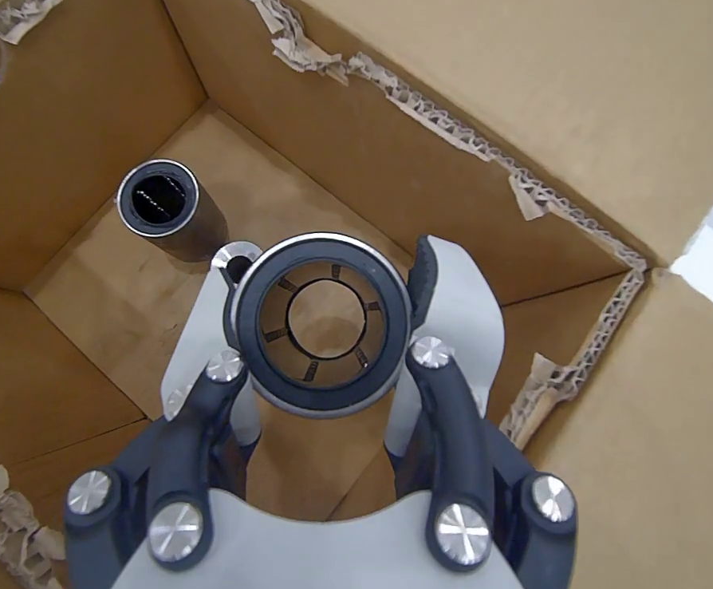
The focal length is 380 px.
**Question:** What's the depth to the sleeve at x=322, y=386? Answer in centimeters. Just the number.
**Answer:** 10.0

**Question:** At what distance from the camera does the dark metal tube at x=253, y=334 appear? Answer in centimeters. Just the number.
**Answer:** 9.9

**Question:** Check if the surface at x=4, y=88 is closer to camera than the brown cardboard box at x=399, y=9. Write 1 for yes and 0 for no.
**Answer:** 0

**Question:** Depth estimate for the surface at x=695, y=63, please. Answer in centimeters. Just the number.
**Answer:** 14.0

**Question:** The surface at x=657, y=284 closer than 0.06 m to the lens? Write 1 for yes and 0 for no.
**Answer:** 0

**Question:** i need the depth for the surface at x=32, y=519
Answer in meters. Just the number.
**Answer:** 0.134

